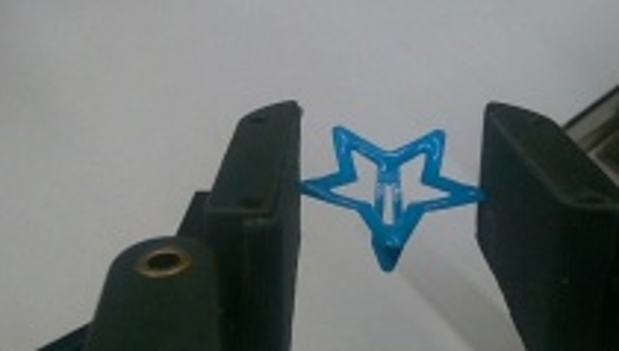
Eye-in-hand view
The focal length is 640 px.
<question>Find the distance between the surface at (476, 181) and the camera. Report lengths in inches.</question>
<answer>The surface at (476, 181) appears at a camera distance of 9.5 in.</answer>
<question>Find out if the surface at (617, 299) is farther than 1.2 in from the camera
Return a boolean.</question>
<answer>True</answer>
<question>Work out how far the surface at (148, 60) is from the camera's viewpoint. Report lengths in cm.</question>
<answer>The depth of the surface at (148, 60) is 28.1 cm.</answer>
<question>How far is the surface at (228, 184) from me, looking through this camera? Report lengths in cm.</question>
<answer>Seen from the camera, the surface at (228, 184) lies at a depth of 7.5 cm.</answer>
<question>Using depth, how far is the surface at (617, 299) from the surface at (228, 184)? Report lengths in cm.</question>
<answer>Taking depth into account, the surface at (617, 299) and the surface at (228, 184) are 4.5 cm apart.</answer>
